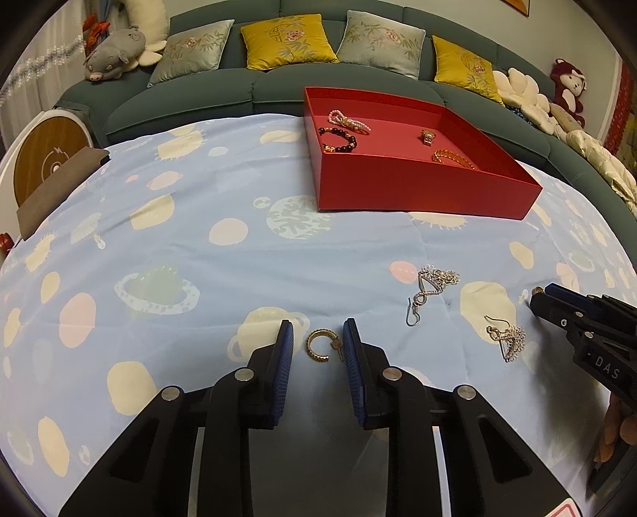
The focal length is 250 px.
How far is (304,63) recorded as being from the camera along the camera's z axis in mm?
799

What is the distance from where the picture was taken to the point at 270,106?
70.3 cm

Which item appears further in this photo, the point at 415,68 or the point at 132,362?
the point at 415,68

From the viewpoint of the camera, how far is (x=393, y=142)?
28.7 centimetres

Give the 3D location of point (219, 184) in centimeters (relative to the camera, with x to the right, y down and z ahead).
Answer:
(-9.3, -7.7, 20.7)

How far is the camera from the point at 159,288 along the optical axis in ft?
0.449

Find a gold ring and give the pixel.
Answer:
(427,137)

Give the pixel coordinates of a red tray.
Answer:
[399,187]

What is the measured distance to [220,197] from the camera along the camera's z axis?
0.642 feet

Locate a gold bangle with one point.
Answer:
[451,155]

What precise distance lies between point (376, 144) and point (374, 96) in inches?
4.46

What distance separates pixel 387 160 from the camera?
15.2cm

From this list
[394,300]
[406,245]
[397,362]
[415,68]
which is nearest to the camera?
[397,362]

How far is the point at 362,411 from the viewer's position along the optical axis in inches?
2.66

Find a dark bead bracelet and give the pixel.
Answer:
[337,138]

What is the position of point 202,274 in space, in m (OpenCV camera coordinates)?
(-0.075, 0.005, 0.146)

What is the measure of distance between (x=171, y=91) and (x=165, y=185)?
86.6cm

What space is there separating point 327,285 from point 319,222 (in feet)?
0.184

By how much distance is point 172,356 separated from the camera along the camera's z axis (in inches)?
4.40

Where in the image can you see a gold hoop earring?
(321, 345)

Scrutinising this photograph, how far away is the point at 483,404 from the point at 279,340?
0.086 metres

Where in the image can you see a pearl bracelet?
(348,120)

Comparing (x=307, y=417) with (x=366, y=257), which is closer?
(x=307, y=417)
